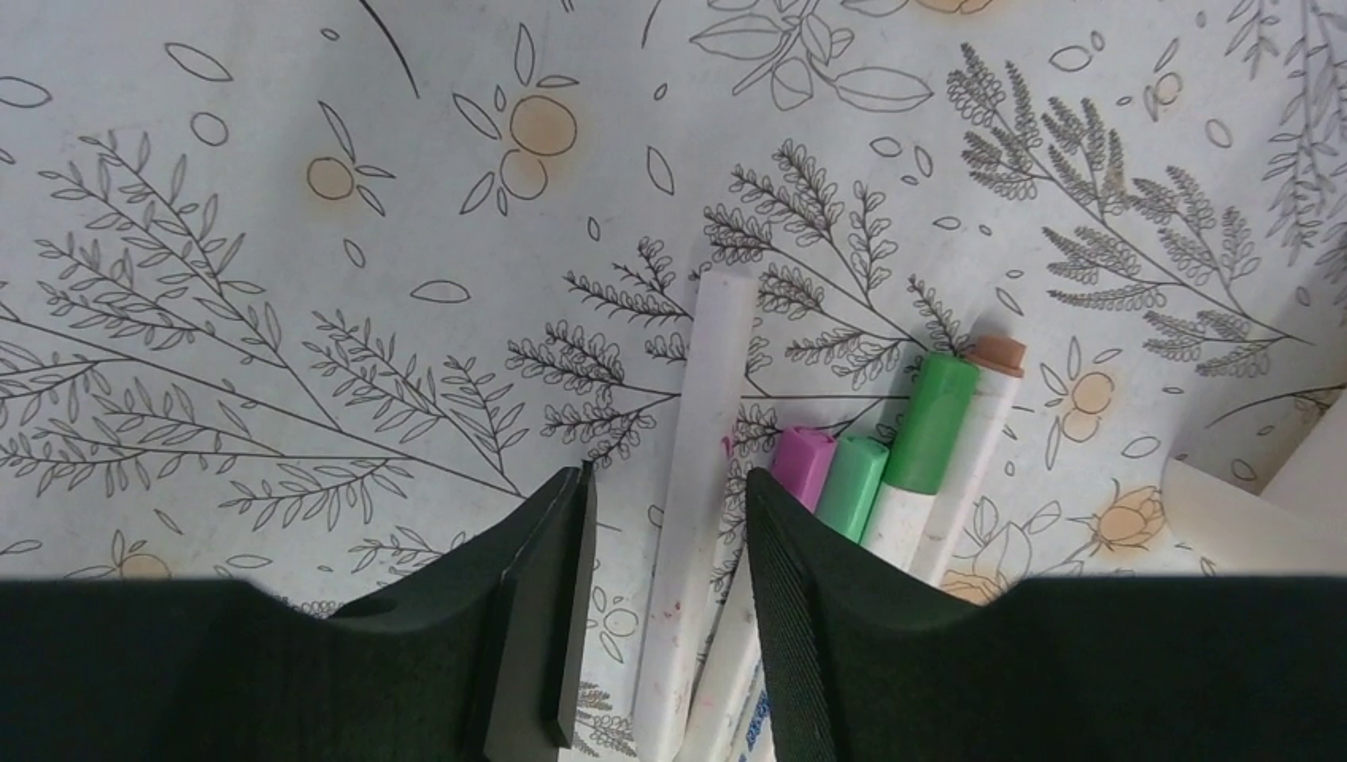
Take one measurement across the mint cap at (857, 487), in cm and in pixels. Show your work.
Actual size ~ 1.1 cm
Opposite edges: (828, 478), (876, 494)
Size in the image = sqrt((876 - 828)**2 + (494 - 478)**2) = 51 px
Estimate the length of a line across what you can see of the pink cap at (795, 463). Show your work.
Actual size ~ 1.2 cm
Opposite edges: (774, 457), (826, 473)
Size in the image = sqrt((826 - 774)**2 + (473 - 457)**2) = 54 px
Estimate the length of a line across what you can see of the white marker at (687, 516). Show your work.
Actual size ~ 1.3 cm
Opposite edges: (663, 513), (719, 522)
Size in the image = sqrt((719 - 663)**2 + (522 - 513)**2) = 57 px
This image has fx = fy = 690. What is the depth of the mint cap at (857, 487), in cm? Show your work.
Distance from the camera = focal length * actual size / size in the image = 690 * 1.1 / 51 = 14.9 cm
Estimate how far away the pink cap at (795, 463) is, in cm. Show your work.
Distance from the camera = focal length * actual size / size in the image = 690 * 1.2 / 54 = 15.3 cm
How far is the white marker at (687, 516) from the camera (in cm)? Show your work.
Distance from the camera = focal length * actual size / size in the image = 690 * 1.3 / 57 = 15.7 cm
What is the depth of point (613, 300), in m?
0.144
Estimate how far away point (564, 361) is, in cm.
14.6
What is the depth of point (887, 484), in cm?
15.1
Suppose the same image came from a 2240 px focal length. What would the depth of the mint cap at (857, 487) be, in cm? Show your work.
Distance from the camera = focal length * actual size / size in the image = 2240 * 1.1 / 51 = 48.3 cm
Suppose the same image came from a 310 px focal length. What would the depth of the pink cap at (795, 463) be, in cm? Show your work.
Distance from the camera = focal length * actual size / size in the image = 310 * 1.2 / 54 = 6.9 cm
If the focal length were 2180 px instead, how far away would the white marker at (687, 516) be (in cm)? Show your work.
Distance from the camera = focal length * actual size / size in the image = 2180 * 1.3 / 57 = 49.7 cm
